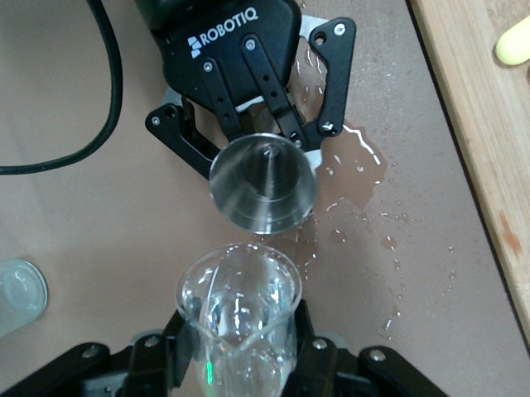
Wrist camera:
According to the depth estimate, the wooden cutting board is 209mm from the camera.
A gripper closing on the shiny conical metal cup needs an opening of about 47mm.
